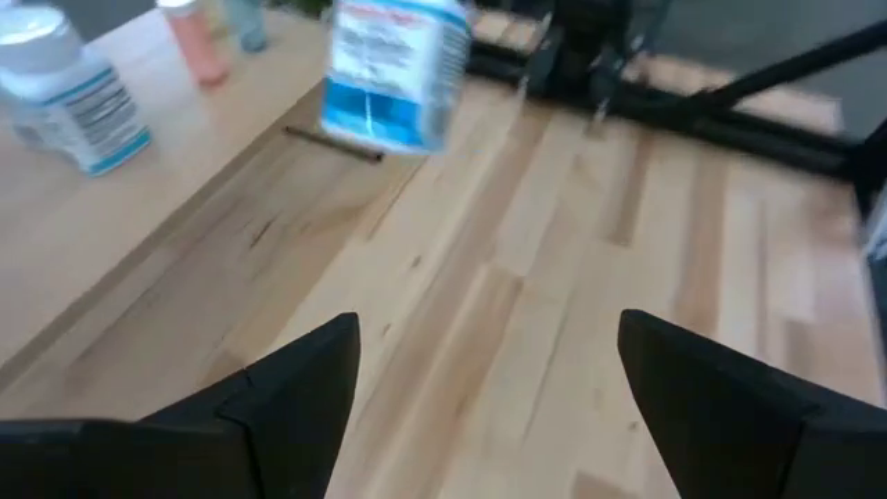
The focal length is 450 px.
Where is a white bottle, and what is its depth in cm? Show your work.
Pixel: (60, 82)
Edge pixels: (15, 113), (106, 61)
Apparent size = √((106 − 15)² + (113 − 61)²) = 105 px
Physical size ≈ 5.5 cm
Depth = focal length × physical size / apparent size = 450 × 5.5 / 105 = 23.6 cm
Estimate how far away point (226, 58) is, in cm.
36.9
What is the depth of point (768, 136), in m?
0.578
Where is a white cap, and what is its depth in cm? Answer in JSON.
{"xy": [42, 43], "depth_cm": 22.5}
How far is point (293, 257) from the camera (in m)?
0.434
